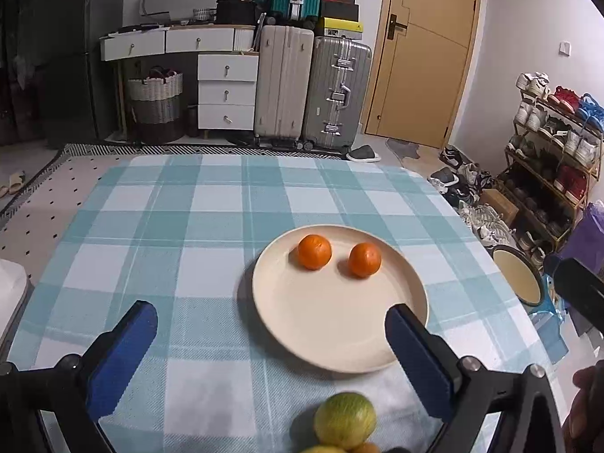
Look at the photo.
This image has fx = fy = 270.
Would the small orange at (313,249) lead if the large yellow-green fruit at (345,418) and the small orange at (313,249) got reeled in toward the camera together? Answer: no
If the image is read out row by row starting from the top, is the small orange at (313,249) reached before the large yellow-green fruit at (345,418)? Answer: yes
In OpenGL-style texture coordinates with v = 0 at the bottom of the image, which has the smaller v, the small orange at (313,249) or the large yellow-green fruit at (345,418)? Answer: the large yellow-green fruit
Switching sharp focus from the large yellow-green fruit at (345,418) to the small orange at (313,249), should the focus distance move farther or nearer? Answer: farther
